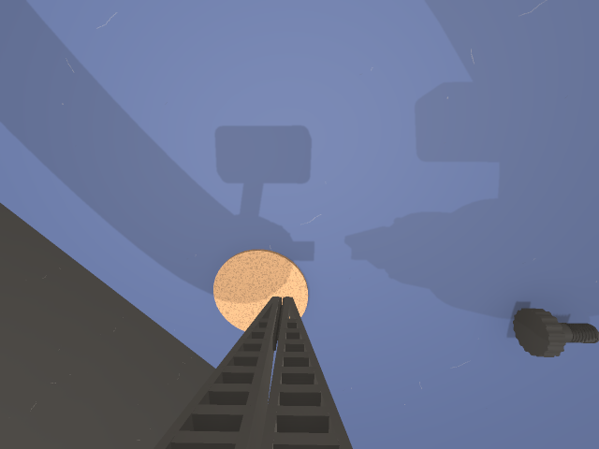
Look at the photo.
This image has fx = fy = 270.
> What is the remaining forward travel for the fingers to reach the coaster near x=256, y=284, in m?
0.106
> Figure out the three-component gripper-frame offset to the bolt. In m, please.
right by 0.202; down by 0.069; forward by 0.068
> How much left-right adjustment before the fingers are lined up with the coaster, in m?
left by 0.032
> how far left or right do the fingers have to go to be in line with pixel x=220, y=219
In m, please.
left by 0.062
